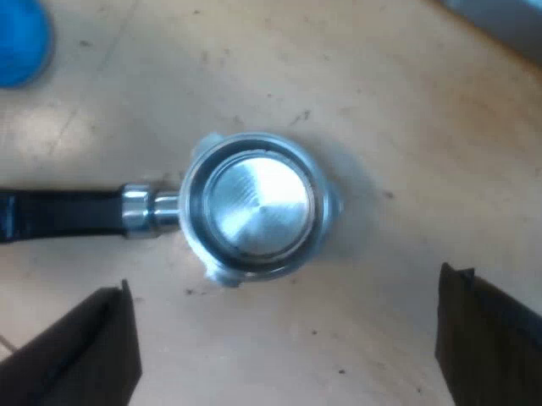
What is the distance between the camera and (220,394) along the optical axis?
0.813 ft

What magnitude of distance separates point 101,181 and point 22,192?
0.114 feet

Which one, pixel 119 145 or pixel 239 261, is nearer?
pixel 239 261

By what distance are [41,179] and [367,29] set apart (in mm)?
169

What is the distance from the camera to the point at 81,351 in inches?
3.46

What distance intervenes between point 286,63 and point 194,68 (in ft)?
0.141

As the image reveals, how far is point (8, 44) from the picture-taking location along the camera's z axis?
9.08 inches

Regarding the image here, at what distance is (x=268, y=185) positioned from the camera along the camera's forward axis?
8.54 inches

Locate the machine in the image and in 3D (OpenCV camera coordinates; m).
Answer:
(508, 21), at (0.083, -0.069, 0.189)

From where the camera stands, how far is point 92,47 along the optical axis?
24.6 centimetres

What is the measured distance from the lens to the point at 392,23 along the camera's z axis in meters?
0.227

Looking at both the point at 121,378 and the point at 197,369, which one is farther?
the point at 197,369

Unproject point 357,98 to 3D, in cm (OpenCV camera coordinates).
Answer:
(3.5, -5.1, 23.1)

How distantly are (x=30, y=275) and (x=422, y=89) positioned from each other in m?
0.206

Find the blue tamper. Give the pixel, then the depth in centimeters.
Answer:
(21,37), 23.3 centimeters

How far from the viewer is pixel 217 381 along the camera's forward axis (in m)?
0.248

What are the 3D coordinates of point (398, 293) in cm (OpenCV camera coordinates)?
(5.4, 3.6, 23.3)

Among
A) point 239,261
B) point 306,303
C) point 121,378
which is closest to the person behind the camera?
point 121,378

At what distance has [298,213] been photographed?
216mm
